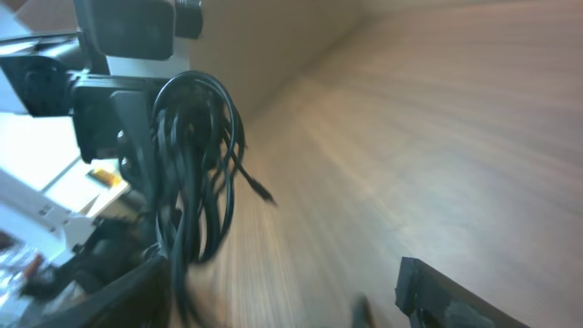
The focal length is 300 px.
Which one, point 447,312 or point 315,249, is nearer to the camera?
point 447,312

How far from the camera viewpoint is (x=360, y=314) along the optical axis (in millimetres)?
273

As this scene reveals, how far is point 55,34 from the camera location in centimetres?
25.8

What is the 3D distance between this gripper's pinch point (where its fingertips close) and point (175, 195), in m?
0.09

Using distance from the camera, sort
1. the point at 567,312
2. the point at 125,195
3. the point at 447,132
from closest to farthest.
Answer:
the point at 567,312 → the point at 447,132 → the point at 125,195

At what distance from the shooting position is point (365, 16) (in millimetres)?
899

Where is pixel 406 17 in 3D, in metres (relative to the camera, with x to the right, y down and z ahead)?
(0.281, -0.346, 0.696)

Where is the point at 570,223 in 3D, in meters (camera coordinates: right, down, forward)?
(0.212, 0.045, 0.220)

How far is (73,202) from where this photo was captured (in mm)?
2252

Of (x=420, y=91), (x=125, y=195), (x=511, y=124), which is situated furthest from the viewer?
(x=125, y=195)

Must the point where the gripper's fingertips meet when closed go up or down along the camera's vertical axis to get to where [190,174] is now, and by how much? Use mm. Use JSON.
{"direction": "up", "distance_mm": 29}

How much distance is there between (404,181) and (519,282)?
6.11 inches

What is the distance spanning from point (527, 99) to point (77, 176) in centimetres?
272.2

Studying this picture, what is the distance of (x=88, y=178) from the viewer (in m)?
2.22

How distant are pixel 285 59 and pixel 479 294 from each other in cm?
82.2

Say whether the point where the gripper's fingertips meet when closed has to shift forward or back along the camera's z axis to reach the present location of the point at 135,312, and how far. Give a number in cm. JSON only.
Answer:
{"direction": "back", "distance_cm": 2.2}

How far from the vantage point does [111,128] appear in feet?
0.65

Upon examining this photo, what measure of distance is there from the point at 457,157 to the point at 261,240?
286 mm

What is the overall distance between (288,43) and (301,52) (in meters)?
0.05

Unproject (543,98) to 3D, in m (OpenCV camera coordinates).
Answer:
(0.270, -0.069, 0.310)

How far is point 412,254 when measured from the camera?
0.925 feet

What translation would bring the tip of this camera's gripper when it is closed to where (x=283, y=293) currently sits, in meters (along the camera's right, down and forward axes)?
(-0.005, 0.119, 0.253)

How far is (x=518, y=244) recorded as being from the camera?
0.23 meters

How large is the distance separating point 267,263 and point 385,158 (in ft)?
0.71

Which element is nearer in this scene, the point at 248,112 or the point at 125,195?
the point at 248,112

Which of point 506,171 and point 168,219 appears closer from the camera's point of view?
point 168,219

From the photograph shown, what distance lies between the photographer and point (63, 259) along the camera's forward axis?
0.40 metres
